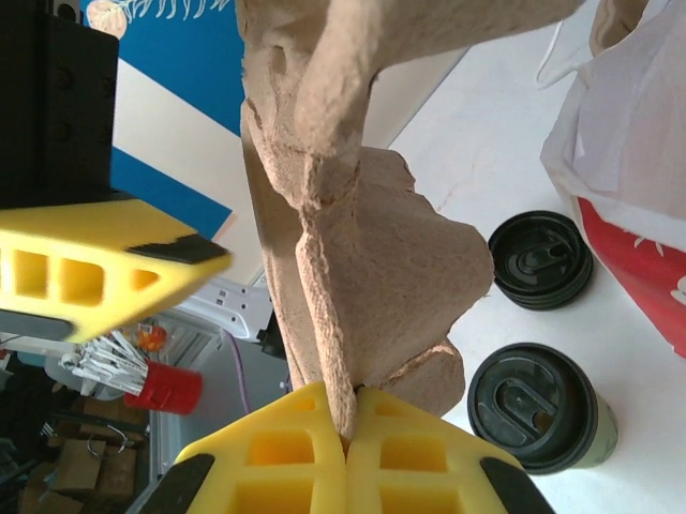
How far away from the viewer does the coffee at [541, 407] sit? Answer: 277 millimeters.
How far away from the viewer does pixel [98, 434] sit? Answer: 2560 millimeters.
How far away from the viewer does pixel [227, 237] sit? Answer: 817 millimeters.
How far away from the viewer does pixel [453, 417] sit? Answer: 445 millimeters.
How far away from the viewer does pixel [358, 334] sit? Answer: 86 millimeters.
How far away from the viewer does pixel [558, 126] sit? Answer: 189 millimeters.
